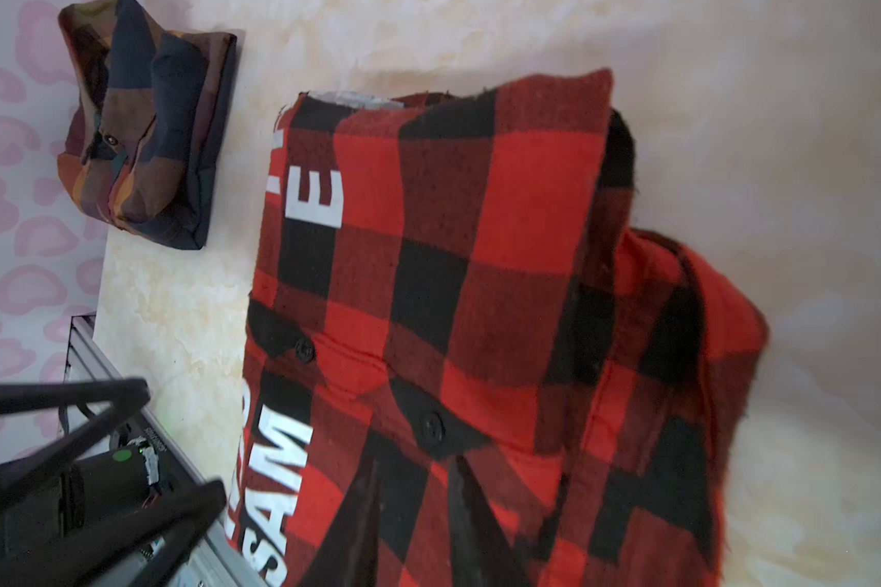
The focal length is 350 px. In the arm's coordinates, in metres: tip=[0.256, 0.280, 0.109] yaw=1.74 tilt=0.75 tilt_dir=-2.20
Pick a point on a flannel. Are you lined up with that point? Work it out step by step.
Flannel: at (470, 318)
Going straight down, the gripper lands at: (472, 423)
Error right in the image ≈ 0.001 m
Error up in the image ≈ 0.038 m
Image right, in the arm's axes = (cos(yaw), sin(yaw)) = (cos(1.74), sin(1.74)) = (-0.168, 0.986)
Image up, in the arm's axes = (-sin(yaw), cos(yaw)) = (-0.986, -0.168)
Move = error right × image right + error up × image up = 0.001 × (-0.168, 0.986) + 0.038 × (-0.986, -0.168) = (-0.038, -0.005) m
New position = tip + move = (0.256, 0.280) + (-0.038, -0.005) = (0.218, 0.275) m
Distance to move = √((-0.038)² + (-0.005)²) = 0.038 m
Lined up (within 0.02 m)? 0.038 ≥ 0.02, so no
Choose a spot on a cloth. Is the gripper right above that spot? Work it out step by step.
Cloth: at (138, 157)
Going straight down, the gripper lands at: (472, 423)
Error right in the image ≈ -0.357 m
Error up in the image ≈ 0.175 m
Image right, in the arm's axes = (cos(yaw), sin(yaw)) = (cos(1.74), sin(1.74)) = (-0.168, 0.986)
Image up, in the arm's axes = (-sin(yaw), cos(yaw)) = (-0.986, -0.168)
Move = error right × image right + error up × image up = -0.357 × (-0.168, 0.986) + 0.175 × (-0.986, -0.168) = (-0.113, -0.381) m
New position = tip + move = (0.256, 0.280) + (-0.113, -0.381) = (0.143, -0.101) m
Distance to move = √((-0.113)² + (-0.381)²) = 0.397 m
Lined up (within 0.02 m)? 0.397 ≥ 0.02, so no
